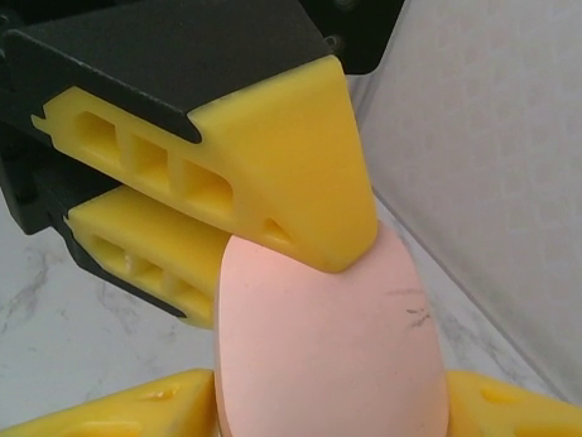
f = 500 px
- Say the depth of the spot at pixel <448, 243>. (in centimeters) Round it. Answer in a sentence.
- The spot at pixel <448, 243> has a depth from the camera of 74cm.
- If I'm looking through this camera, how far away is the charging case near <338, 337>? (in centimeters) Round it. Answer in a sentence.
- The photo places the charging case near <338, 337> at a depth of 9cm.
- From the viewpoint of this shot, is the spot at pixel <500, 210> under 29cm away? Return a boolean.
- False
